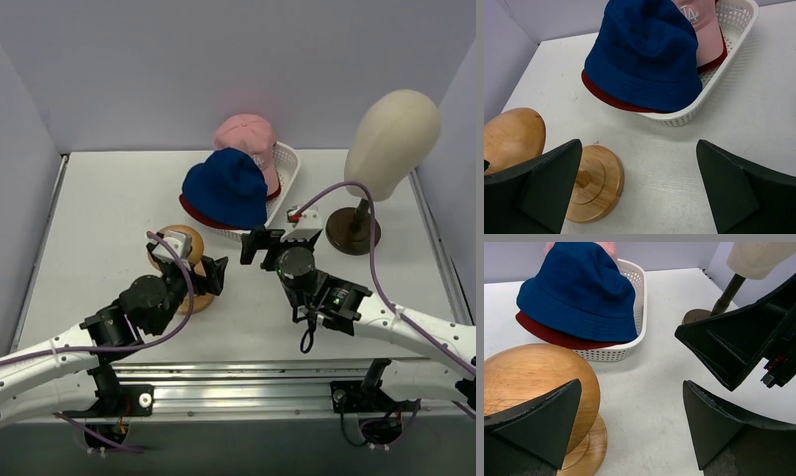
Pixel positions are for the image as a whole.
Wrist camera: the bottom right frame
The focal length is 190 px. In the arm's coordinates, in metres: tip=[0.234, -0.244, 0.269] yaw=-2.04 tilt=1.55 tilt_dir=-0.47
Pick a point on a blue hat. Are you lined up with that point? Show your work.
Blue hat: pixel (576, 290)
Going straight down, the gripper lands at: (608, 454)
Gap right in the image ≈ -0.092 m
Gap up in the image ≈ 0.220 m
Image right, in the arm's axes = (cos(yaw), sin(yaw)) = (cos(-2.04), sin(-2.04)) = (-0.452, -0.892)
Image up, in the arm's axes = (-sin(yaw), cos(yaw)) = (0.892, -0.452)
Move = gap right · image right + gap up · image up = -0.092 · (-0.452, -0.892) + 0.220 · (0.892, -0.452) = (0.238, -0.017) m
Target = tip + move = (0.234, -0.244) + (0.238, -0.017) = (0.472, -0.261) m
Distance to move = √(0.238² + (-0.017)²) = 0.239 m
Lined up (within 0.02 m)? 0.239 ≥ 0.02, so no
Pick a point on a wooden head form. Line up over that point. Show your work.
Wooden head form: pixel (537, 373)
Going straight down, the gripper lands at: (608, 454)
Gap right in the image ≈ -0.079 m
Gap up in the image ≈ 0.012 m
Image right, in the arm's axes = (cos(yaw), sin(yaw)) = (cos(-2.04), sin(-2.04)) = (-0.452, -0.892)
Image up, in the arm's axes = (-sin(yaw), cos(yaw)) = (0.892, -0.452)
Move = gap right · image right + gap up · image up = -0.079 · (-0.452, -0.892) + 0.012 · (0.892, -0.452) = (0.046, 0.065) m
Target = tip + move = (0.234, -0.244) + (0.046, 0.065) = (0.280, -0.179) m
Distance to move = √(0.046² + 0.065²) = 0.080 m
Lined up to begin with (within 0.02 m)? 0.080 ≥ 0.02, so no
